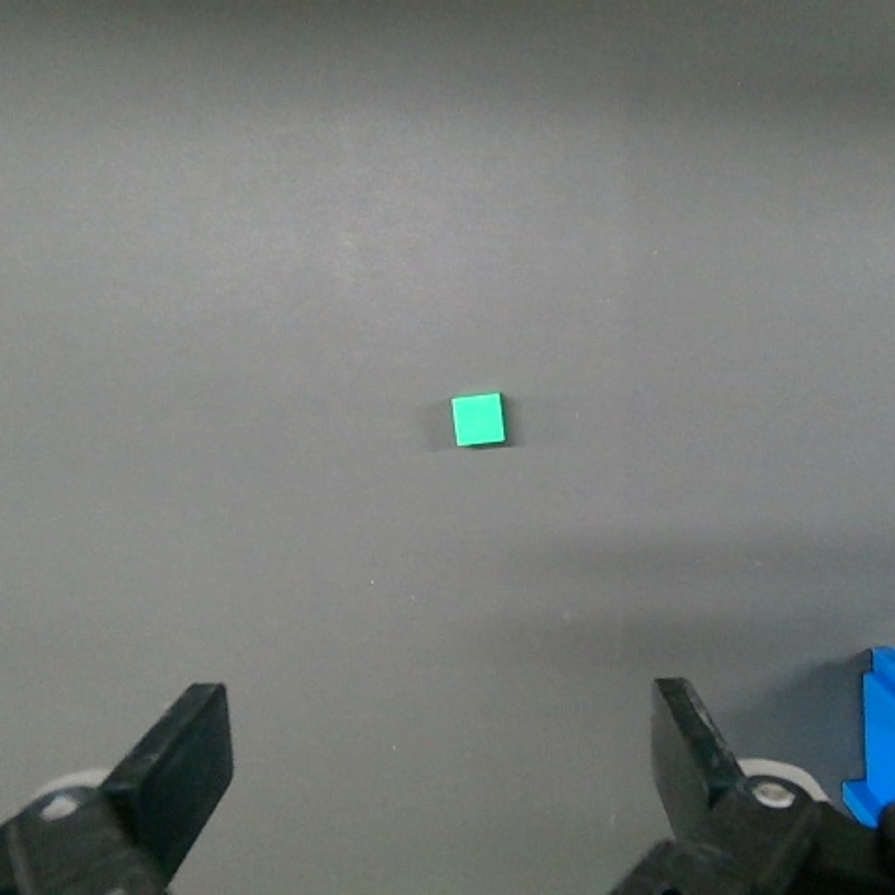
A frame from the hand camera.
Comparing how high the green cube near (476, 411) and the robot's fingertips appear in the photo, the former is higher.
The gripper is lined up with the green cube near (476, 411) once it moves 0mm right and 62mm up.
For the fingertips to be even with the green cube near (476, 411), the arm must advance 383mm.
